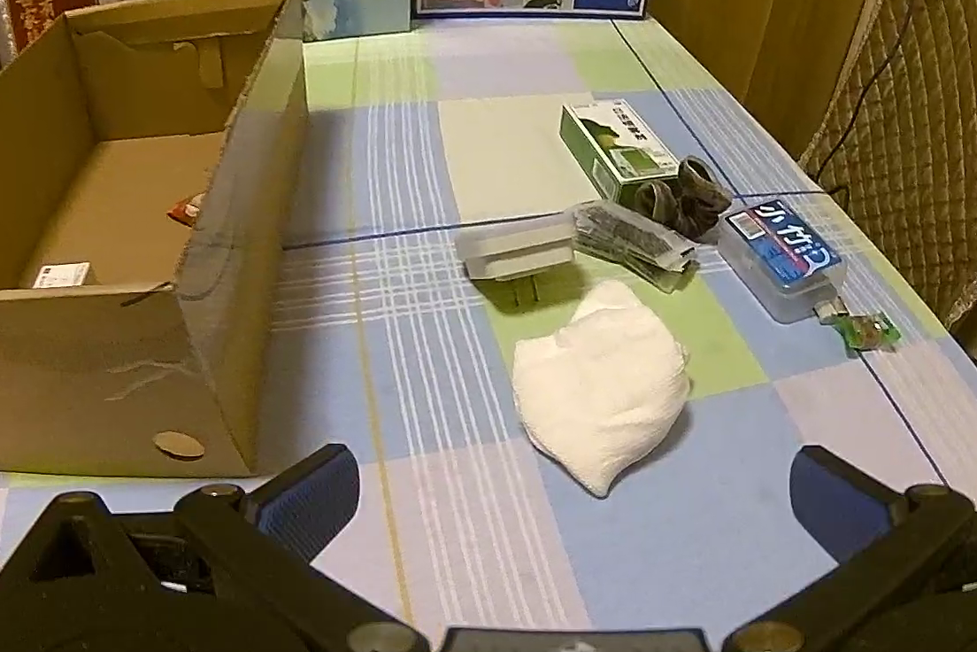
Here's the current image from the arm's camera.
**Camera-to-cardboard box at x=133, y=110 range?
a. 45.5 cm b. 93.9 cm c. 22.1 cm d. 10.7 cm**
a

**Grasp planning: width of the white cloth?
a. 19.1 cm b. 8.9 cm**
b

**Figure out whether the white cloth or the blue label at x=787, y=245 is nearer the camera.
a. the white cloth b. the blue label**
a

